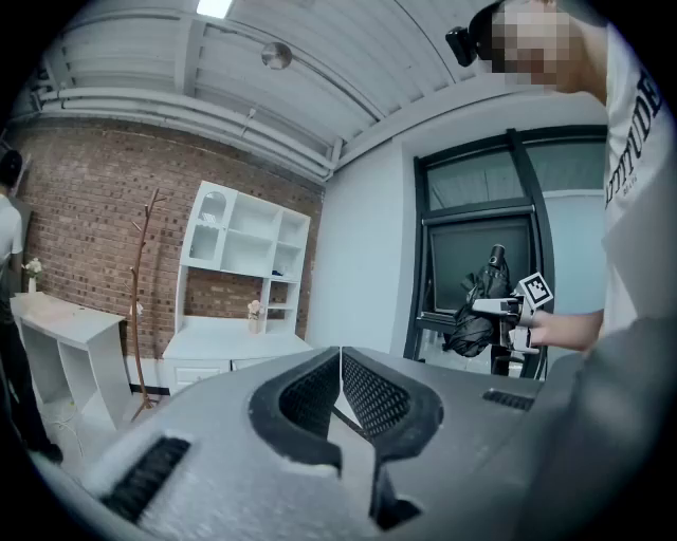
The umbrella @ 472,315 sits 11.1 inches from the camera.
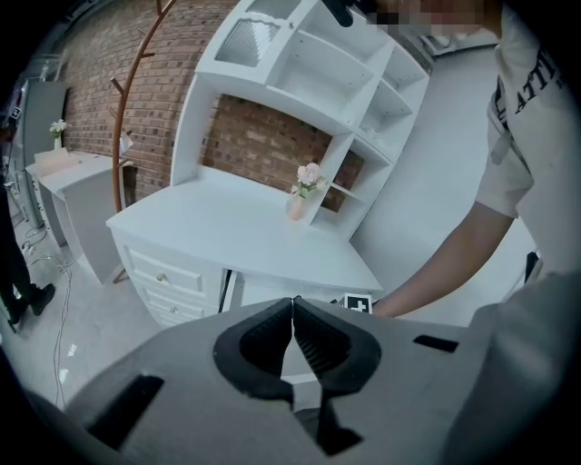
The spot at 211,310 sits 16.5 inches from the camera.
